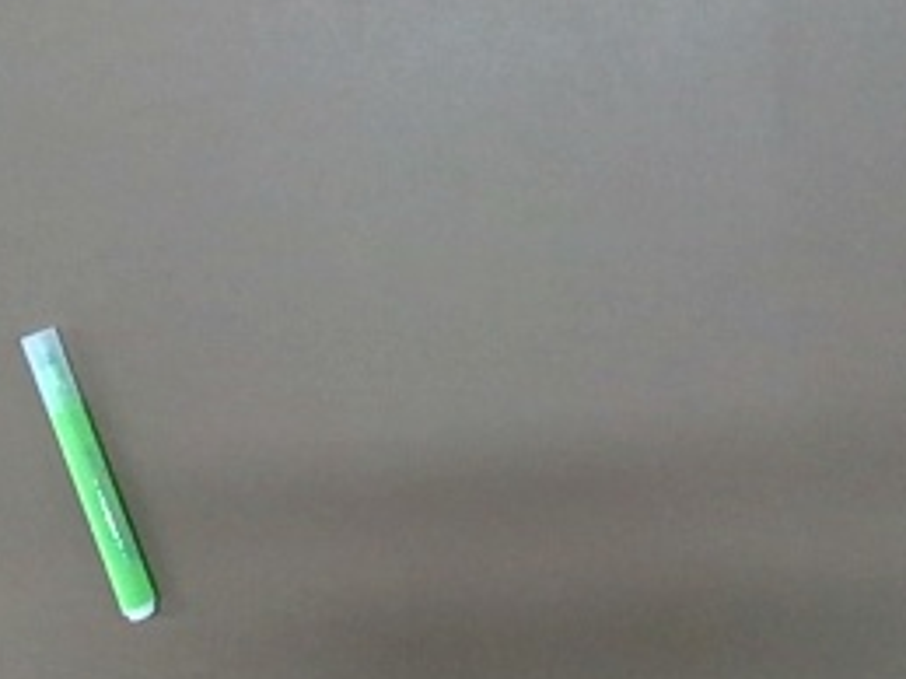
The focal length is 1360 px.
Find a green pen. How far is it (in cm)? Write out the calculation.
Pixel: (50, 365)
Opposite edges: (39, 335), (144, 617)
Apparent size = √((144 - 39)² + (617 - 335)²) = 301 px
Real size ≈ 12.9 cm
Depth = focal length · real size / apparent size = 1360 · 12.9 / 301 = 58.3 cm
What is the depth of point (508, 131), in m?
0.56
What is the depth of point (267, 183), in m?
0.57
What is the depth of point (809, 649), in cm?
56.4
